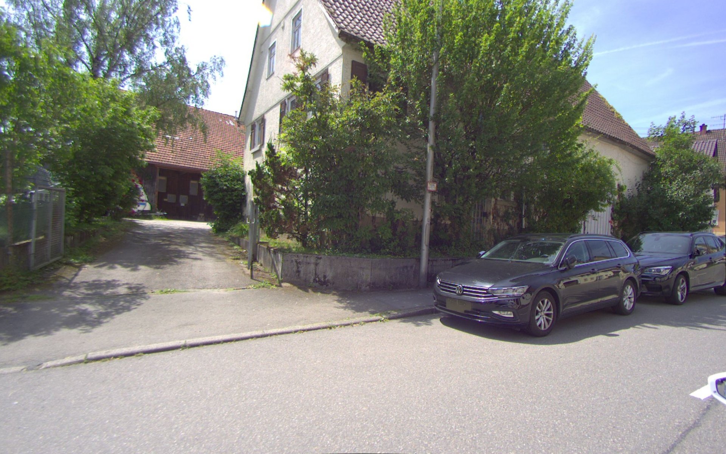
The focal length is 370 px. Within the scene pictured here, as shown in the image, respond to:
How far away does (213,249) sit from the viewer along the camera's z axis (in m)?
11.6

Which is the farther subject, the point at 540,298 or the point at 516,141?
the point at 516,141

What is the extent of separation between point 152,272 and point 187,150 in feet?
88.1

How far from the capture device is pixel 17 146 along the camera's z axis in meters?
6.34

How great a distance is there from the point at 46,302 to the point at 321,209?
4.91m

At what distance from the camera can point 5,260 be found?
6.36 metres

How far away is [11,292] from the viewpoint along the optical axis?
6.19 meters

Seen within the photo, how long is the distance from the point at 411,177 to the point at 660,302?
237 inches

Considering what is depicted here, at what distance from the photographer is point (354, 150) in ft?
24.9

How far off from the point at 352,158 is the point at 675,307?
7167 millimetres

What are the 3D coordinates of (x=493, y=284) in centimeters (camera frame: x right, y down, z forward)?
(182, 75, 531)

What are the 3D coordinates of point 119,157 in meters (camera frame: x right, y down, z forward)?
(-7.14, -2.02, 10.79)

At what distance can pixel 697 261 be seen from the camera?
8576 millimetres

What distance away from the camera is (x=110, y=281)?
718 centimetres

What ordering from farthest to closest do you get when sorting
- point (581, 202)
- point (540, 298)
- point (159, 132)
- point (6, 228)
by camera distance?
point (159, 132), point (581, 202), point (6, 228), point (540, 298)

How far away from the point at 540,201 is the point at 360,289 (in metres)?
7.17

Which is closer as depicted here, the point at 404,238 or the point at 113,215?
the point at 404,238

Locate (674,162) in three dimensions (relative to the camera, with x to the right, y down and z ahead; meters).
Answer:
(14.91, -3.12, 17.99)

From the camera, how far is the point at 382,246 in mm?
8976

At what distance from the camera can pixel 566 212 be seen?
38.7 ft

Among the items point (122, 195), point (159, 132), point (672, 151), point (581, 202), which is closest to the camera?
point (581, 202)

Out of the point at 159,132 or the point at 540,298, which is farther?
the point at 159,132

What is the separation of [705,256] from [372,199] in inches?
321
